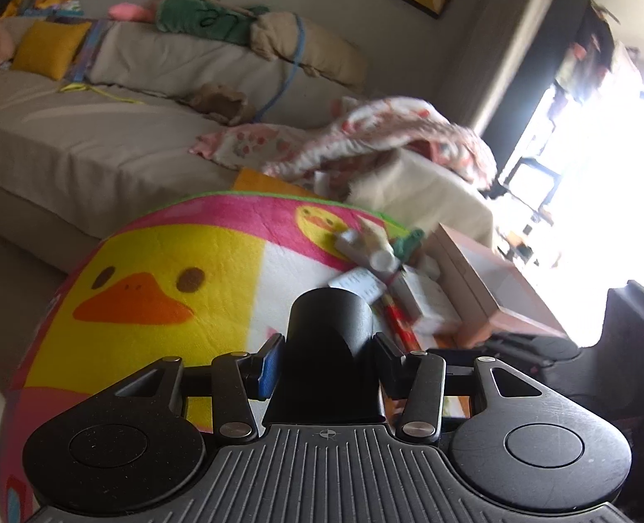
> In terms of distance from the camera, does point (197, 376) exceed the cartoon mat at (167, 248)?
no
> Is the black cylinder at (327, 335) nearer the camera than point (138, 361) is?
yes
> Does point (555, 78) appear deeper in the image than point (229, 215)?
yes
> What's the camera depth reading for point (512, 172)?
283.5cm
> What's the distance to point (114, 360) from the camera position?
15.0cm
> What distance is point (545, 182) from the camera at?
232.2cm
